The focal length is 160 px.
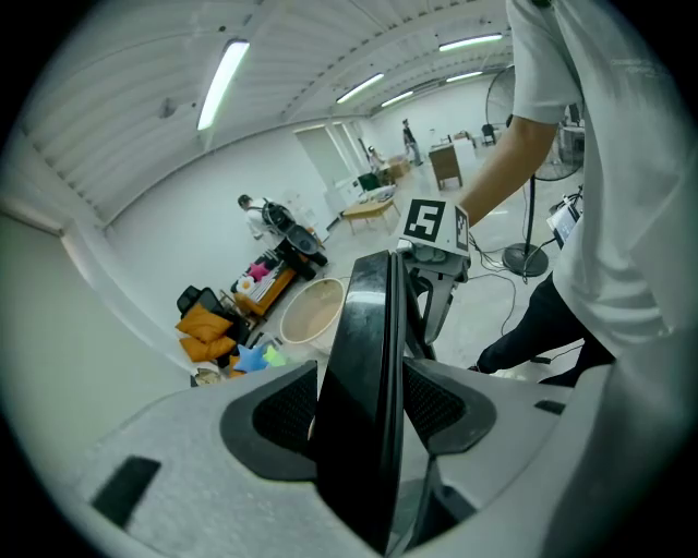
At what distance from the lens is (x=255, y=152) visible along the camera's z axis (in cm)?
244.6

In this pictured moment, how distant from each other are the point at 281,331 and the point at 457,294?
1431mm

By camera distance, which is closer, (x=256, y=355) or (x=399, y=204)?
(x=256, y=355)

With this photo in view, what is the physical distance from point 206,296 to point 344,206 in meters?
3.380

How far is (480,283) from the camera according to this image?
1171 mm

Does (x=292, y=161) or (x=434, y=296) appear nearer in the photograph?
(x=434, y=296)

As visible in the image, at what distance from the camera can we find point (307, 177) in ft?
11.177

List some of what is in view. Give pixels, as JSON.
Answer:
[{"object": "dark slab", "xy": [365, 359]}]

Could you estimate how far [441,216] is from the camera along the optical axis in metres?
0.176

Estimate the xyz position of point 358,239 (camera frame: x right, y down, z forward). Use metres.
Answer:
(0.061, -0.681, 2.790)

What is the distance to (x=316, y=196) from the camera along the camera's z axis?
3.657 metres

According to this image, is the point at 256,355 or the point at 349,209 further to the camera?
the point at 349,209

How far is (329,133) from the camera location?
386.2 centimetres

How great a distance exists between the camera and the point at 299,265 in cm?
242.2

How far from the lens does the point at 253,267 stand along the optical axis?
257.8 cm

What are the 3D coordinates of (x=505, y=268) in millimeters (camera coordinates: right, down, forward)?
(1293, -87, 1127)

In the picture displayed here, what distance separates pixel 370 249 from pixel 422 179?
9.542 ft

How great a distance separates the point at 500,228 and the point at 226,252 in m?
3.827
